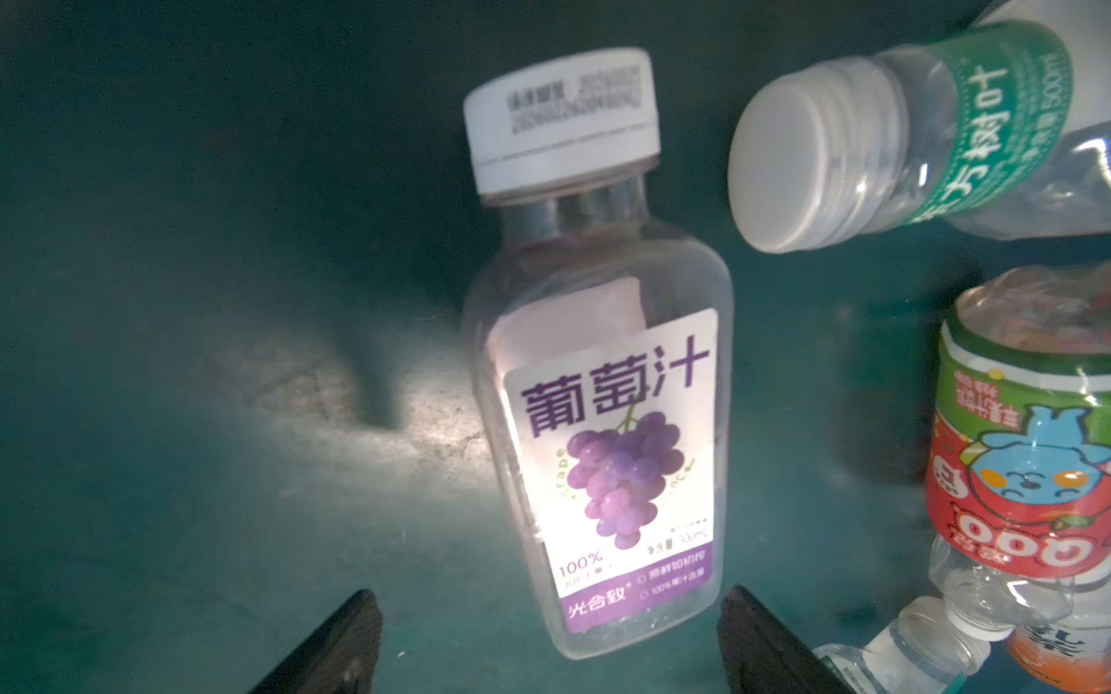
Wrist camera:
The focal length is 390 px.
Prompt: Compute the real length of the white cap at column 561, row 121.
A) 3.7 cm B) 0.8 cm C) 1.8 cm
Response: A) 3.7 cm

